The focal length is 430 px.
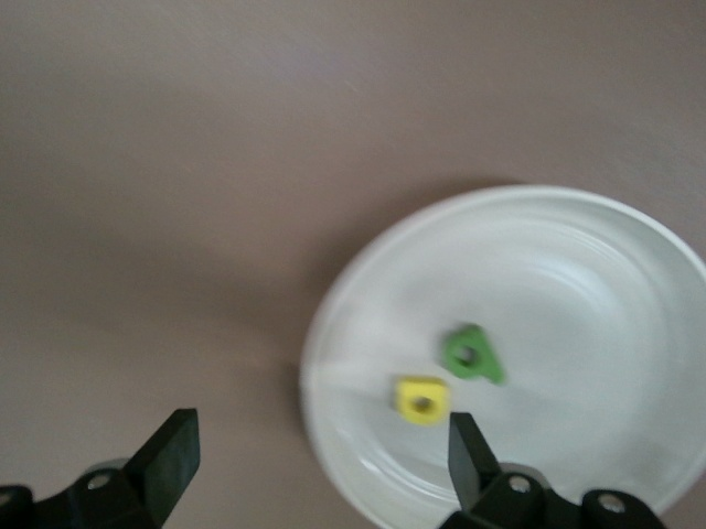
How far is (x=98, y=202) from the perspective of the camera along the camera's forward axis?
0.21m

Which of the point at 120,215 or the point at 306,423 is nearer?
the point at 120,215

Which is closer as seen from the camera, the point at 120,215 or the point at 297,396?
the point at 120,215

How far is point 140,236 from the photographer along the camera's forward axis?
0.21 meters

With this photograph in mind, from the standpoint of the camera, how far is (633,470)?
22.0 centimetres

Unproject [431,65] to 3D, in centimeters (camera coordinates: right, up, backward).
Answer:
(3.4, 8.9, -18.9)

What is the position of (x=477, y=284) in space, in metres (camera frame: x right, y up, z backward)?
(0.059, -0.009, -0.209)

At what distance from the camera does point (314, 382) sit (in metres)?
0.21

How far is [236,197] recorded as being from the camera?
0.21 meters

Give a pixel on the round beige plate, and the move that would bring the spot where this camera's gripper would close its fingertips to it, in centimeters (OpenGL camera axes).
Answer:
(596, 276), offset (12.6, 5.5, -3.9)

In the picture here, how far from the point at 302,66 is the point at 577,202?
0.441ft

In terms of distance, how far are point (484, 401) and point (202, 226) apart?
0.17 m

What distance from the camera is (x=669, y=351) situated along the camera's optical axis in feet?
0.67

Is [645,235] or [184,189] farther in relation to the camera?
[184,189]

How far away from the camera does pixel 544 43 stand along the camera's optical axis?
0.18 metres

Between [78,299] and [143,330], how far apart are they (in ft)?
0.12

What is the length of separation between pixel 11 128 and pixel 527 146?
24.6cm

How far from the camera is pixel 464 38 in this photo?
18.6cm
